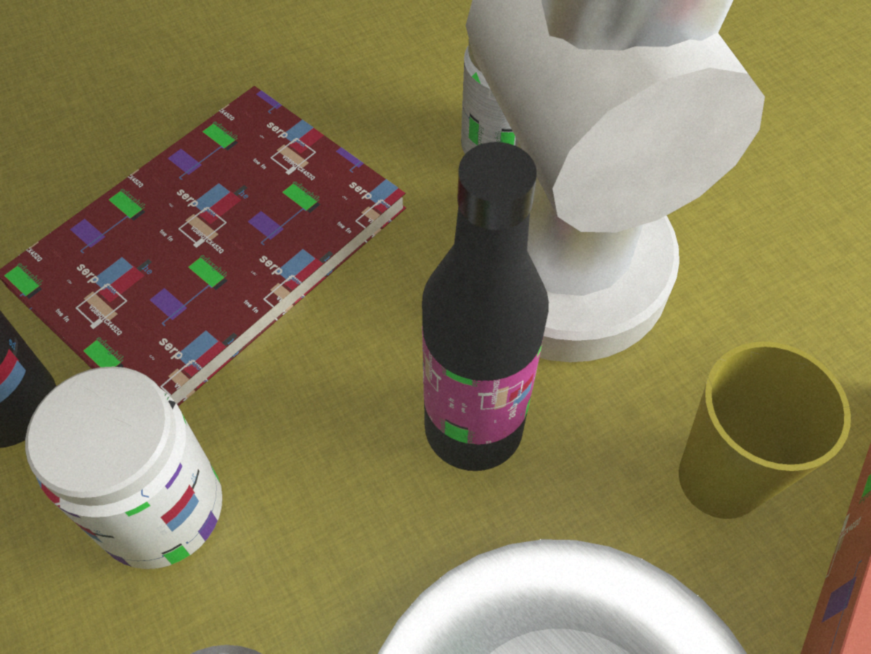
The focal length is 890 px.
Roughly how far is the cup at <766, 422> from the jar at <124, 466> in the actual scene? Answer: 34 cm
Is the book at <204, 245> farther from the camera than the jar at <124, 466>? Answer: yes
So how far is the bottle at <484, 315> from pixel <336, 628>? Answer: 20 cm
Is pixel <352, 571> in excess of 20 cm from the lens? Answer: yes
Need the farther of the bottle at <484, 315> and the cup at <766, 422> from the camera. Answer: the cup
How big is the depth gap between pixel <113, 317> and pixel <809, 614>? Answer: 8 cm
So how far away from us is pixel <345, 471> in this picture? Answer: 52 cm
Depth to pixel <95, 551>, please. Answer: 50 cm
